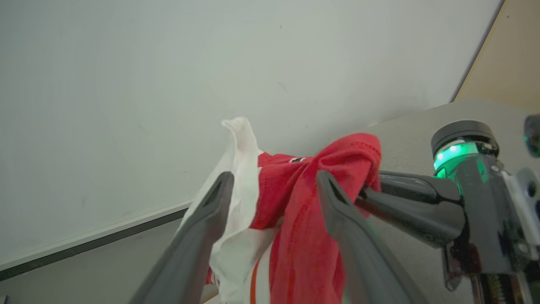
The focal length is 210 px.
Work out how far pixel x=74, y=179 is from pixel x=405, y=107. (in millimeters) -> 1449
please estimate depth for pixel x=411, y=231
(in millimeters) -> 124
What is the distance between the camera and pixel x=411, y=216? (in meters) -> 0.12
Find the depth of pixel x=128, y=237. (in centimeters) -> 69
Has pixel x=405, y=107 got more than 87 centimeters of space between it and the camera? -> Yes
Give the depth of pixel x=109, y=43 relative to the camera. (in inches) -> 17
